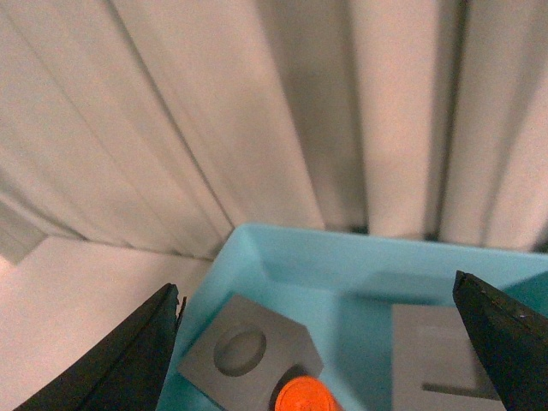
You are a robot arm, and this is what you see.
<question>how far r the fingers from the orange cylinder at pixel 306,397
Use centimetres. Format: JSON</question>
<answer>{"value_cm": 20.0}</answer>
